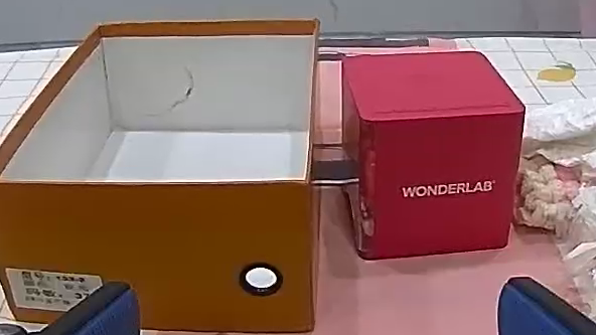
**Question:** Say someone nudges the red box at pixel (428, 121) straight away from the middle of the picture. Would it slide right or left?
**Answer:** Right.

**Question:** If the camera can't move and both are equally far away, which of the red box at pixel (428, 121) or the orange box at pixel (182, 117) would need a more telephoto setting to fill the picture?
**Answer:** The red box.

